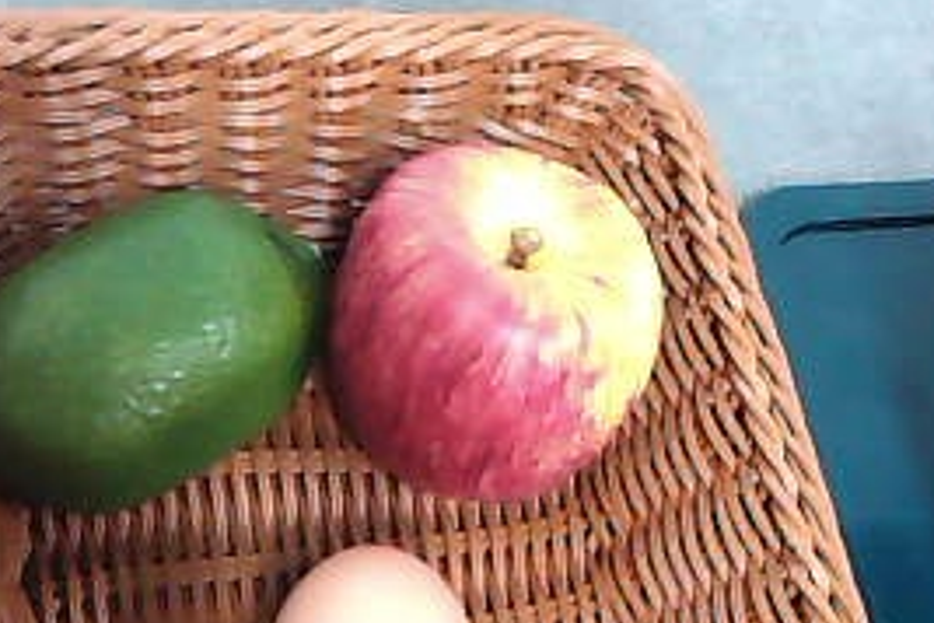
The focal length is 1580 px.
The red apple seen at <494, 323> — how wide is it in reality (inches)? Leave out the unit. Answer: 2.7
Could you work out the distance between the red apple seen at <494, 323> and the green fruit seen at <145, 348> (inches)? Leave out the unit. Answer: 2.7
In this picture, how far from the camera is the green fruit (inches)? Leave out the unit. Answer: 12.2
